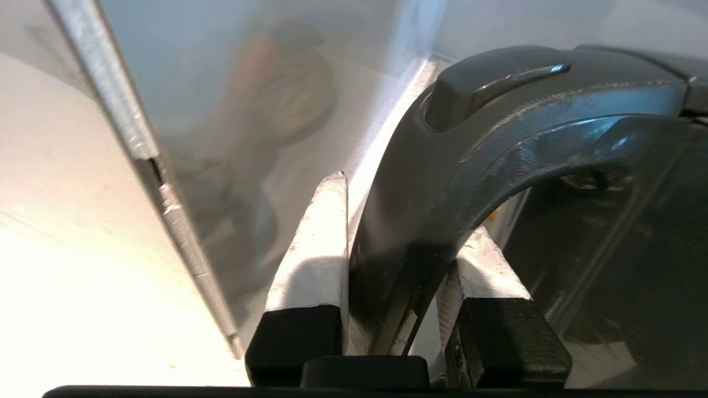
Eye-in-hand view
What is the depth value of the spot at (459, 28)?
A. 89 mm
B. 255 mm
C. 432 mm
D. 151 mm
C. 432 mm

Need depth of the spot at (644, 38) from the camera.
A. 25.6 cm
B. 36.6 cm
B. 36.6 cm

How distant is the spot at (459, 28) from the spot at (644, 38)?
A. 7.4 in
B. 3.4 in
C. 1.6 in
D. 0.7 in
A. 7.4 in

